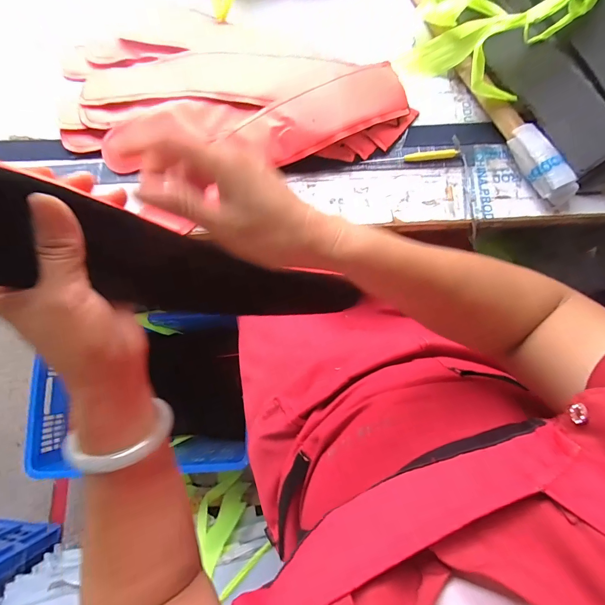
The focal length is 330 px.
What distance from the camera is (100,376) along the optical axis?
205 mm

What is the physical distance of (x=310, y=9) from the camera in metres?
0.536

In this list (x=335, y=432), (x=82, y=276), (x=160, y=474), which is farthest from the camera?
(x=335, y=432)

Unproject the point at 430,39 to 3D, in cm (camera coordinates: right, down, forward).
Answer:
(20.4, -41.8, 52.1)

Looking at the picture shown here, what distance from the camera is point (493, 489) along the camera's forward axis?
0.662ft

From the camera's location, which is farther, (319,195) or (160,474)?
(319,195)

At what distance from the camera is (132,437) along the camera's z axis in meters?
0.232

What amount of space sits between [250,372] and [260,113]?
0.380 metres

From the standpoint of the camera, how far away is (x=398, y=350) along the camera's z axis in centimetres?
42.9

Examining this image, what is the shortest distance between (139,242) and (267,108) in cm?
26.3

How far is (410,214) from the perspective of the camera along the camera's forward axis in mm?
474

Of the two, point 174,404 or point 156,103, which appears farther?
point 174,404

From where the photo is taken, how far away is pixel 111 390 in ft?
0.702

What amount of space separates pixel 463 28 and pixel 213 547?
1.269 metres

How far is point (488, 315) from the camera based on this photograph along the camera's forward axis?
27.9 centimetres

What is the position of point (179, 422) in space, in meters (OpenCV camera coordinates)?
(-0.434, 0.421, 1.153)

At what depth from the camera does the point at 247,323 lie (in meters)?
0.524

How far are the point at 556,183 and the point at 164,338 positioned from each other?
3.627ft

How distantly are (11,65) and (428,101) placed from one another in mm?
700

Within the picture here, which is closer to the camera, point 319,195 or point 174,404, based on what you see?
point 319,195

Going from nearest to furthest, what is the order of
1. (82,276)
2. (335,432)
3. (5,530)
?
(82,276)
(335,432)
(5,530)

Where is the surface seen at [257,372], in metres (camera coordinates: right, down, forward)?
(-0.067, 0.104, 0.484)

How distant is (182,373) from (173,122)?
0.884 m
